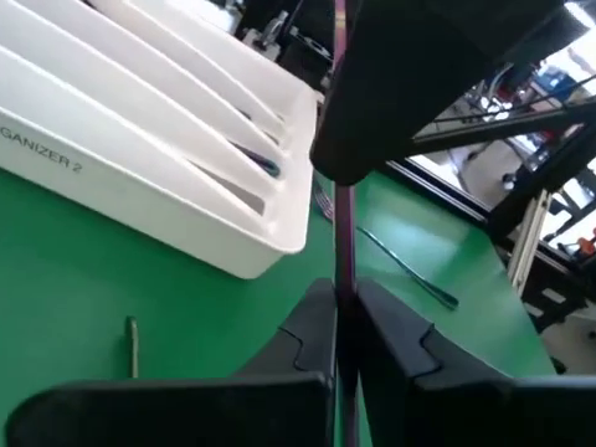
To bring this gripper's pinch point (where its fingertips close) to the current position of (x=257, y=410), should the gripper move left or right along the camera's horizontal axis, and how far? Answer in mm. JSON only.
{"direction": "left", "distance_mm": 17}

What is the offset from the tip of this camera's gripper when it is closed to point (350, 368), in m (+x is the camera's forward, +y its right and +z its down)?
(-0.016, -0.001, 0.013)

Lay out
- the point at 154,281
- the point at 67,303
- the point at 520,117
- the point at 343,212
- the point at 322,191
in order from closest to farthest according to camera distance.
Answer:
the point at 343,212
the point at 67,303
the point at 154,281
the point at 322,191
the point at 520,117

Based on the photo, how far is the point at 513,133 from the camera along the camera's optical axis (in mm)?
497

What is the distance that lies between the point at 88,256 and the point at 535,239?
0.538m

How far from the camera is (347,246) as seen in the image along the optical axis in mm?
94

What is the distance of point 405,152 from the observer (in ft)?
1.723

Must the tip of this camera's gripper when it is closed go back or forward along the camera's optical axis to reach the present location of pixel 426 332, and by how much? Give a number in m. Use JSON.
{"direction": "back", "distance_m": 0.037}

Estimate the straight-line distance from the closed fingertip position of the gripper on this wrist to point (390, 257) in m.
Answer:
0.302

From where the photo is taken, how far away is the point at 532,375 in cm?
38.3

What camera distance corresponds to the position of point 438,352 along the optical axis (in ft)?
0.211

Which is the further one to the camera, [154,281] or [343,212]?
[154,281]

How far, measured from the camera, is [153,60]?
0.345m

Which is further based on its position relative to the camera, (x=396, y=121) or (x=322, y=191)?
(x=322, y=191)

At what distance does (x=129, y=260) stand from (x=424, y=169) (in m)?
0.473

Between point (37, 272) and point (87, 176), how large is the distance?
2.24 inches

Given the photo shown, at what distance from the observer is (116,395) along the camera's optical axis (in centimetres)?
3.5

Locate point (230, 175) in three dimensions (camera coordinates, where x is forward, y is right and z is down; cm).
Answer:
(33.2, -5.5, -3.9)

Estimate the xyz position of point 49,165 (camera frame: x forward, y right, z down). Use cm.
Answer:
(22.5, -13.7, -3.2)

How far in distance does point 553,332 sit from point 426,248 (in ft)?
8.218

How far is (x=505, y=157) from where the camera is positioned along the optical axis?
455.2 cm

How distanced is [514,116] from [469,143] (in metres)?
0.062

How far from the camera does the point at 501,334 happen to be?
1.336 ft

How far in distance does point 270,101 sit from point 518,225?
0.389 m

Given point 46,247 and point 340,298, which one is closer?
point 340,298

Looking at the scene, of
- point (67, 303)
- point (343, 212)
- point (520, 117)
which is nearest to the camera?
point (343, 212)

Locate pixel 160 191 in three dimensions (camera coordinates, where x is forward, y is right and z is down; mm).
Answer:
(228, -77, -18)
